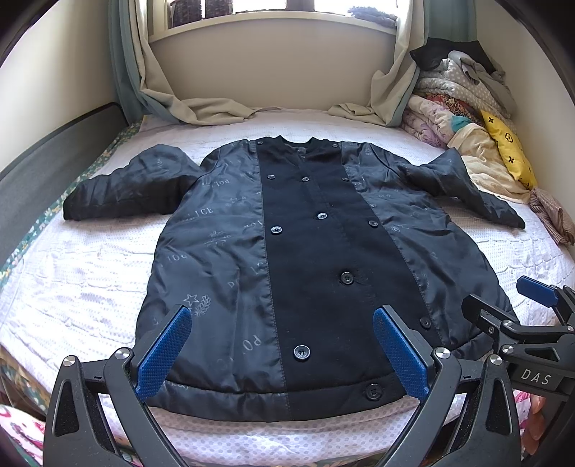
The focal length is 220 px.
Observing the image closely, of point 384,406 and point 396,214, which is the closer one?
point 384,406

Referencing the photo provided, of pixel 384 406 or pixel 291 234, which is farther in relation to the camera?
pixel 291 234

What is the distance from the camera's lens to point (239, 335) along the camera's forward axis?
194 millimetres

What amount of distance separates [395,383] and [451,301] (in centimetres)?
12.1

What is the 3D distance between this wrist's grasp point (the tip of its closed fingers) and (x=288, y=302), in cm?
9.6

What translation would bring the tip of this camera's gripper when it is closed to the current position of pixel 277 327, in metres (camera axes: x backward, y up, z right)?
(-0.072, -0.046, -0.004)

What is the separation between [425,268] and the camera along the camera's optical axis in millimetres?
238

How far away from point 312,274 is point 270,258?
5.5 cm

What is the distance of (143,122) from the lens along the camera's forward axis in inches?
33.24

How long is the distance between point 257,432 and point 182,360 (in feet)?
0.307

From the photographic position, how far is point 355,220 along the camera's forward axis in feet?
1.042

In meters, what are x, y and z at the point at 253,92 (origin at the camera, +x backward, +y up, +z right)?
(-0.877, 0.725, -0.133)

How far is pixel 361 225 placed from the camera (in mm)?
307

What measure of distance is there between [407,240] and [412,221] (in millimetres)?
52

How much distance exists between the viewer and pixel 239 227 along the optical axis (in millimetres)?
301

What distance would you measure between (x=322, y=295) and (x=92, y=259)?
38.2 cm

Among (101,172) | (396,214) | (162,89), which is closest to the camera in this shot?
(396,214)

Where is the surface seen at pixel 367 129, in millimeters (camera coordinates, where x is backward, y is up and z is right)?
(-749, 457, 346)

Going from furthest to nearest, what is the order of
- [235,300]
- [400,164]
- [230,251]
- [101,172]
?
1. [101,172]
2. [400,164]
3. [230,251]
4. [235,300]

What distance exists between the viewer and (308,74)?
0.820 m

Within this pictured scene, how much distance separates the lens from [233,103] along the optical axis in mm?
825

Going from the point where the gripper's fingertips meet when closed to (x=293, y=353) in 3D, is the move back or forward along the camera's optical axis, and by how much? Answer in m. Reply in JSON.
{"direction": "forward", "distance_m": 0.051}

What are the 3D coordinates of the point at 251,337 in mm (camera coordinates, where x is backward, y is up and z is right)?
(-194, -88, -28)

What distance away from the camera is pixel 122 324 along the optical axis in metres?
0.207

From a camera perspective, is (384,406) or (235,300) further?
(235,300)

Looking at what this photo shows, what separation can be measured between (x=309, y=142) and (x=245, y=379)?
0.595 metres

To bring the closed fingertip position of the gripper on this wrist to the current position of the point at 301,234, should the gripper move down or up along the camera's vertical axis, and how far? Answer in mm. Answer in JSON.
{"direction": "up", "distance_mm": 47}
